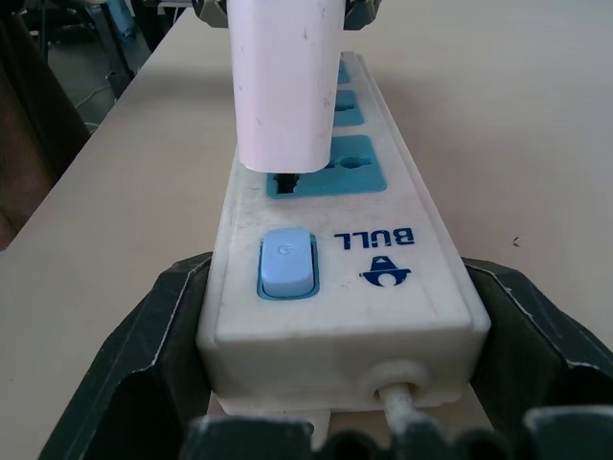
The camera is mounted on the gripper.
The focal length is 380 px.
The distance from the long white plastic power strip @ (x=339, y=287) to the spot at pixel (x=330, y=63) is 43 millimetres.
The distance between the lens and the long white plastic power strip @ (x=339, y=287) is 74 millimetres.
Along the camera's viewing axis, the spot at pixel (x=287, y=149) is 81 millimetres out.
